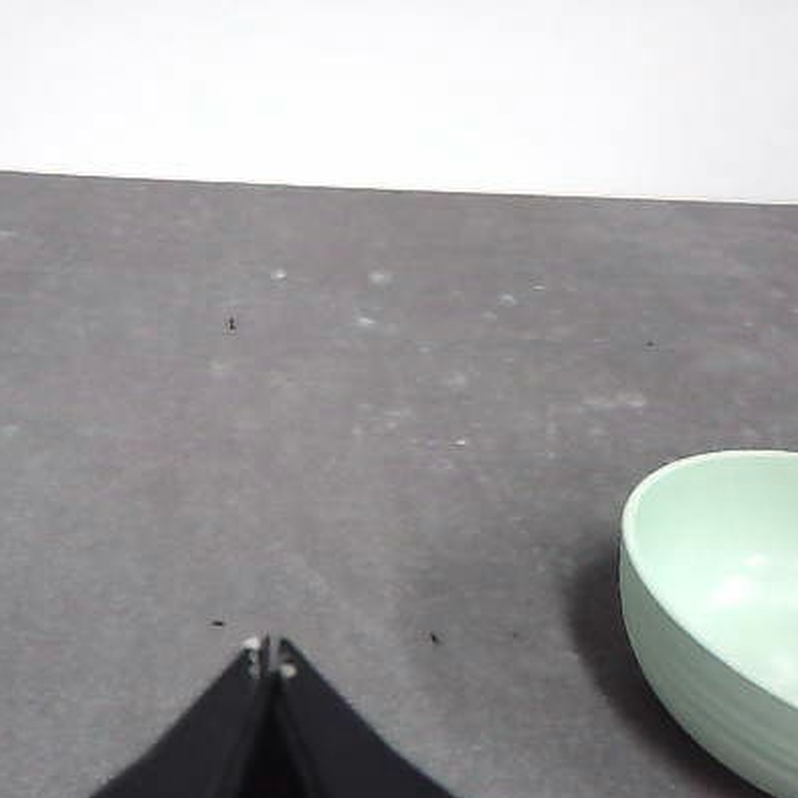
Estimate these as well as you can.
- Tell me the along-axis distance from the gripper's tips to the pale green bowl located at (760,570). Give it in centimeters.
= 18.1
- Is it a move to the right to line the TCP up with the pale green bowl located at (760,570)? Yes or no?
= Yes
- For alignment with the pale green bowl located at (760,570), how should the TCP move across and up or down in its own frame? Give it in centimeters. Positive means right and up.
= [16.7, -6.7]
